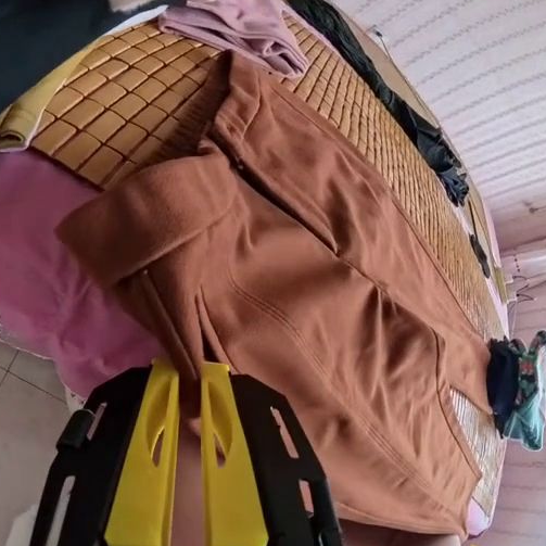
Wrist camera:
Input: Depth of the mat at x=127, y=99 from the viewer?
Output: 30.6 centimeters.
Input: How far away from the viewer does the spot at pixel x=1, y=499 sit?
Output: 38.7 centimeters.
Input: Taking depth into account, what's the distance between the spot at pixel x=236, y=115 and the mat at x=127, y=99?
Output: 13.0 centimeters.
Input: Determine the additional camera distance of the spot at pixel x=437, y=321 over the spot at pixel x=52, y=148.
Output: 47.8 centimeters.
